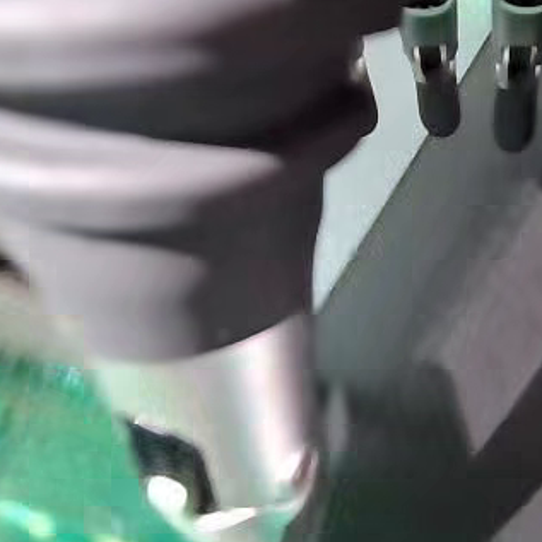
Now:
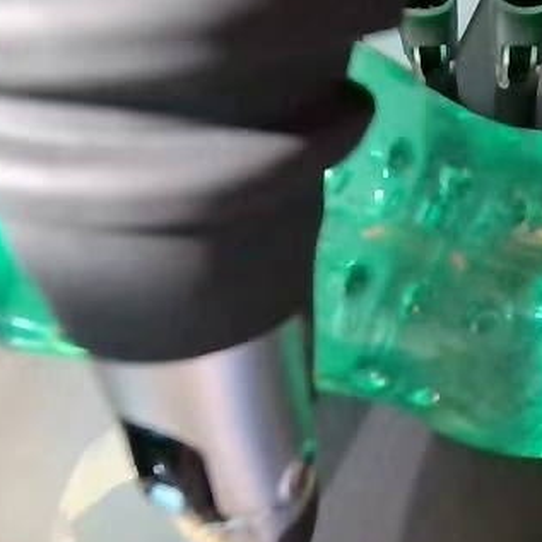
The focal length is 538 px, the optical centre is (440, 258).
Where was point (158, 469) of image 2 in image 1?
on the gripper
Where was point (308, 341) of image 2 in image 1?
on the gripper
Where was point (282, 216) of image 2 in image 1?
on the gripper
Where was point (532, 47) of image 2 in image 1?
on the gripper
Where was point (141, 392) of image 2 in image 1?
on the gripper
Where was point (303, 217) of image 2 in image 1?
on the gripper
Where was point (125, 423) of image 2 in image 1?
on the gripper
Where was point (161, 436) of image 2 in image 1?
on the gripper
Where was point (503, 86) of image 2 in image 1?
on the gripper
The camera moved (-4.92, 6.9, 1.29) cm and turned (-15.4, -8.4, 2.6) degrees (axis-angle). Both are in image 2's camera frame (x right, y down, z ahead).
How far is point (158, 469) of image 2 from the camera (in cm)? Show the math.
Same point in image 1: it moves with the camera, so can't triangulate
Depth by eye ≈ 7.3 cm
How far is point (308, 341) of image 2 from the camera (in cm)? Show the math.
Same point in image 1: it moves with the camera, so can't triangulate
Depth by eye ≈ 7.7 cm
